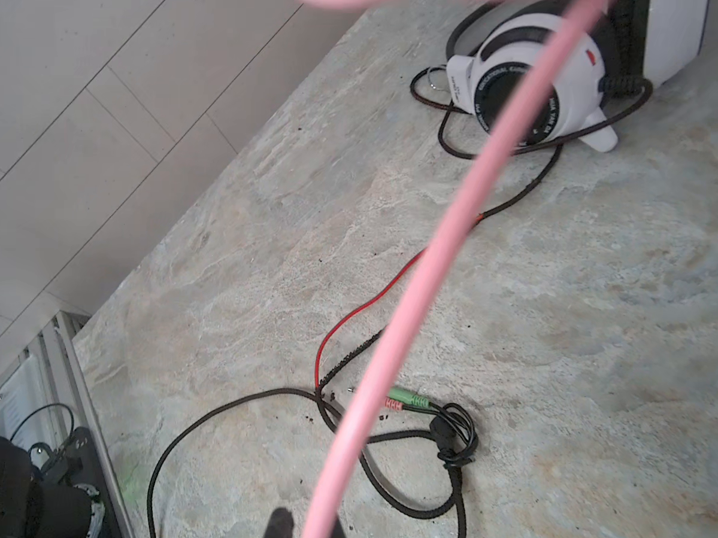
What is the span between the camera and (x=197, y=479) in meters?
0.337

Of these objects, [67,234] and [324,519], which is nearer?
[324,519]

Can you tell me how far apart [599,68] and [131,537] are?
0.512 metres

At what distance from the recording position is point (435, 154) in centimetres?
42.4

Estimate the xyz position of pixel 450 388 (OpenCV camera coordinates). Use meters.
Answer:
(0.065, 0.084, 0.305)

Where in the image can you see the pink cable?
[420, 285]

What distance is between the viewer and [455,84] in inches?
15.61

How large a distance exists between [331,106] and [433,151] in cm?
17.4

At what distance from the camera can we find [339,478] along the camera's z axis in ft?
0.226

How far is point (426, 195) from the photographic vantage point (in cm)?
40.3

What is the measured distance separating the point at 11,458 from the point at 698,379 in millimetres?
473

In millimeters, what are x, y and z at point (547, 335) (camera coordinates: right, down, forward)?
(128, 45, 301)

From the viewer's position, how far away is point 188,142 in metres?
0.571

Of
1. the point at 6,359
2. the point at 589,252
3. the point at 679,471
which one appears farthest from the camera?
the point at 6,359

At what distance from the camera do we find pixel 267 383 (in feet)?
1.181

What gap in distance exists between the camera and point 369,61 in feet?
1.790

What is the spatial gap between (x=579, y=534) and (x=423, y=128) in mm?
352

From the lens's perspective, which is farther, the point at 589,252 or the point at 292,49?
the point at 292,49
